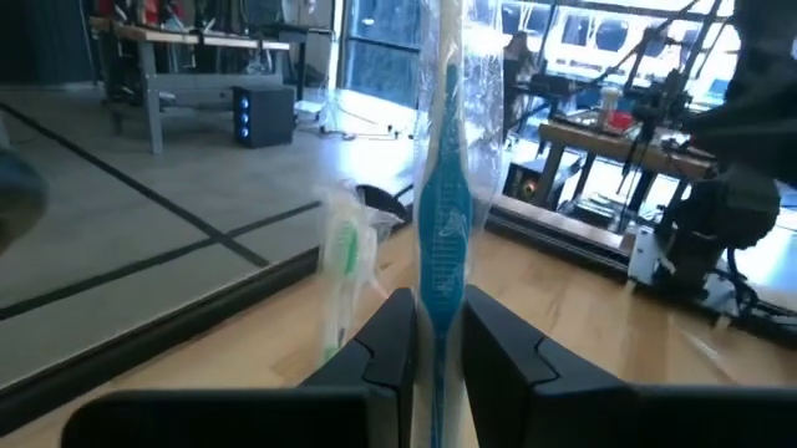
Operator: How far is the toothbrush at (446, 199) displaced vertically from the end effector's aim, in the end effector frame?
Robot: 3.2 cm up
